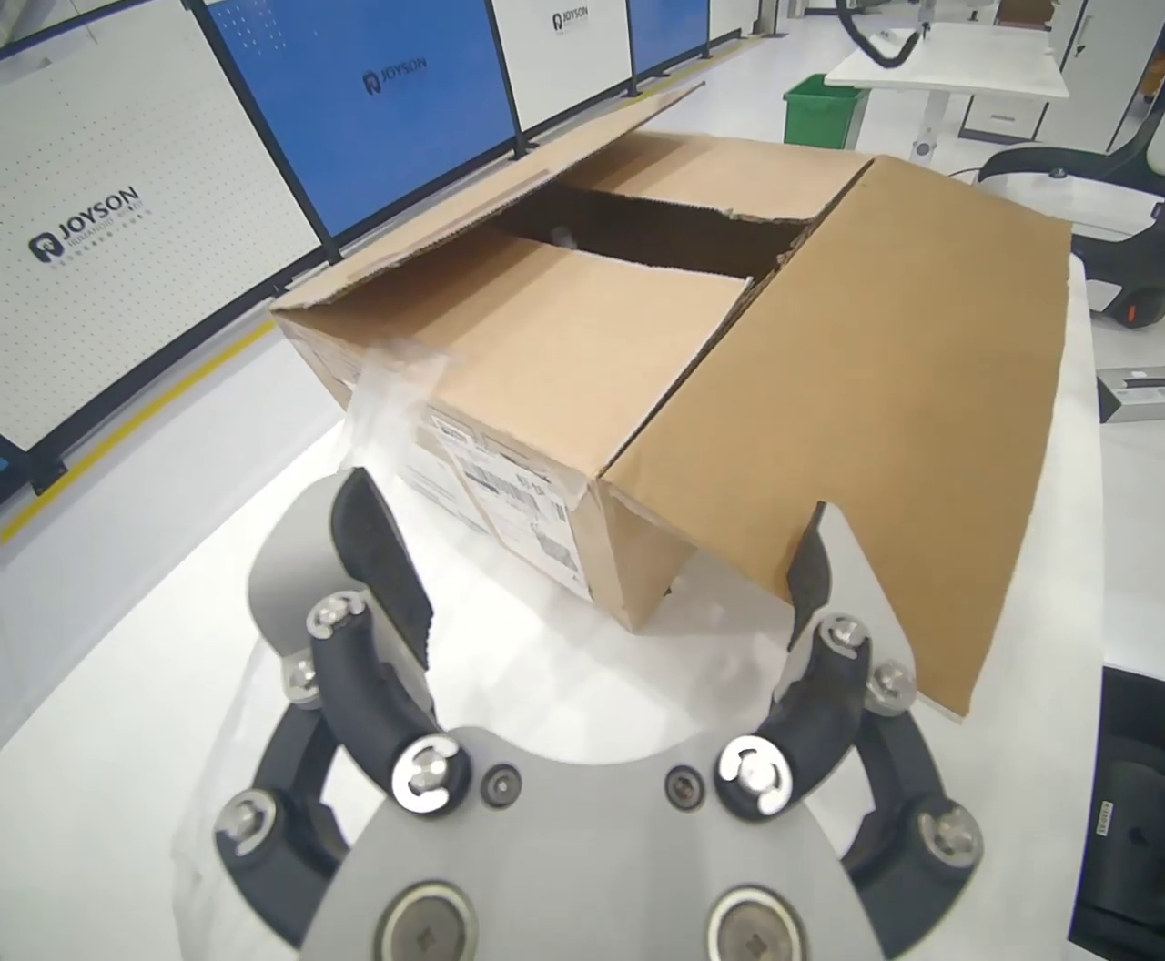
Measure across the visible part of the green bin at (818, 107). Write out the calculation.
Physical size ~ 26.7 cm
Edges: (786, 106), (863, 115)
Apparent size = sqrt((863 - 786)**2 + (115 - 106)**2) = 78 px
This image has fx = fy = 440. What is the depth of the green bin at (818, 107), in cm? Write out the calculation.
Distance from the camera = focal length * physical size / apparent size = 440 * 26.7 / 78 = 150.6 cm
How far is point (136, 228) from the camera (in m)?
1.50
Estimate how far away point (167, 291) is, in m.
1.66
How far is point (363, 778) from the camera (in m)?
0.24
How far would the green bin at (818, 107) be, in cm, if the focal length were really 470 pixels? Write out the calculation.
Distance from the camera = focal length * physical size / apparent size = 470 * 26.7 / 78 = 160.9 cm
